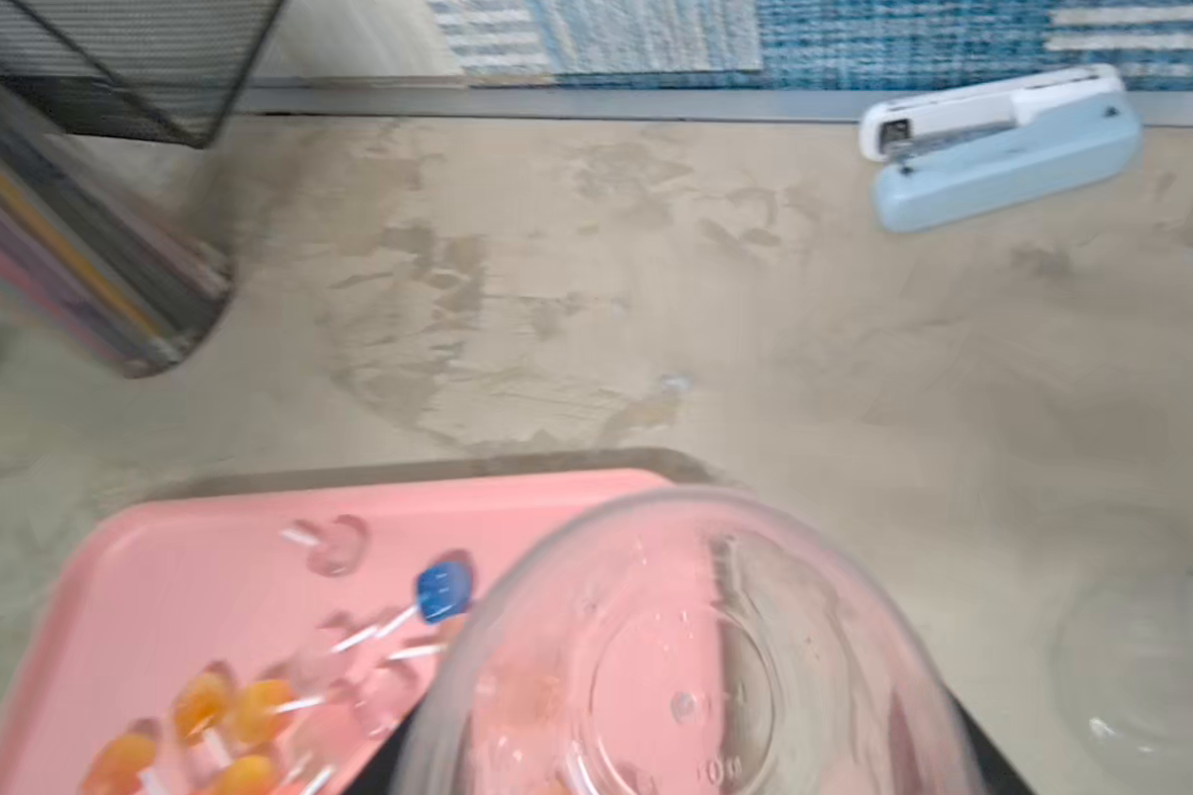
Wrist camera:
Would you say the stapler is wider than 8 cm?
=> no
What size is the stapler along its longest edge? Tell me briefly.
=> Approximately 10.4 cm.
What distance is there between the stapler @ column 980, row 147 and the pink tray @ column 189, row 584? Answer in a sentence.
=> The distance is about 39.2 cm.
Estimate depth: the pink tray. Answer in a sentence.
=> That's 30.0 cm.
